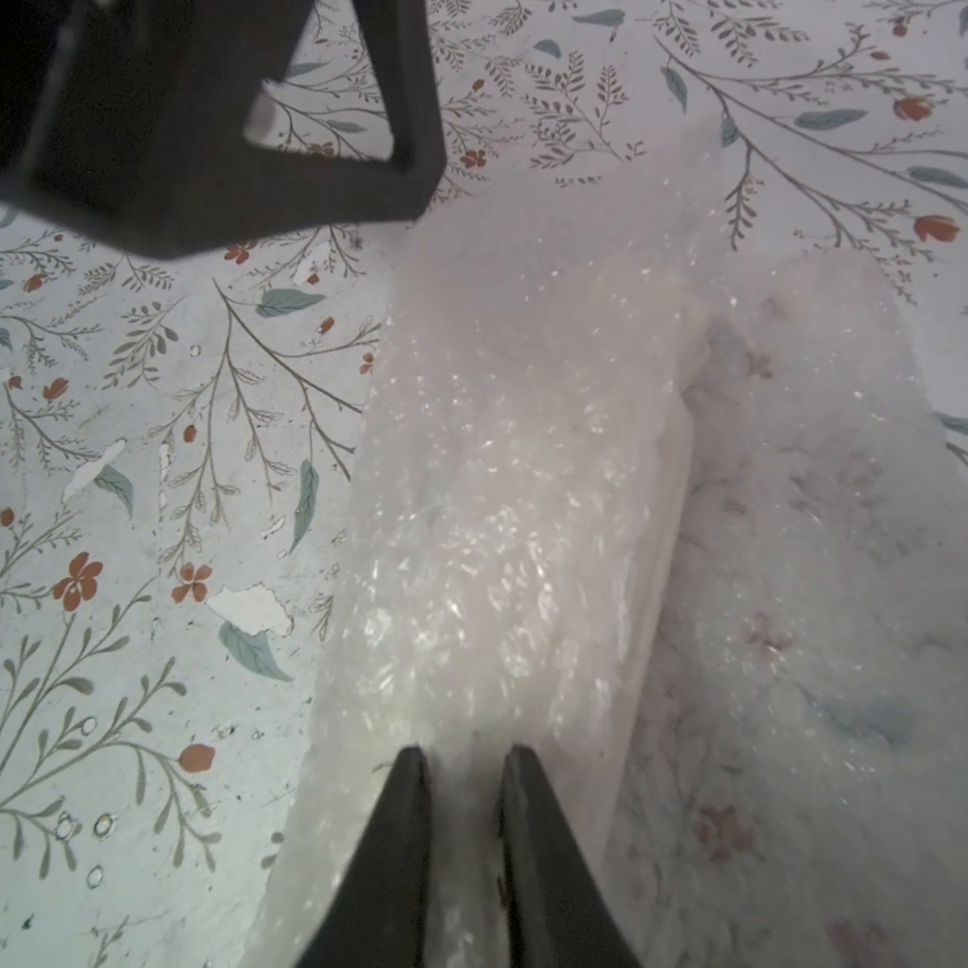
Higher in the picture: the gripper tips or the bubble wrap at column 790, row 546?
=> The bubble wrap at column 790, row 546.
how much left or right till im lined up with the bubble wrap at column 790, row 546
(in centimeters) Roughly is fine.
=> Right: 10 cm.
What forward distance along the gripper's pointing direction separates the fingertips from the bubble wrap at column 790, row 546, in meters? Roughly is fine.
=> 0.08 m.
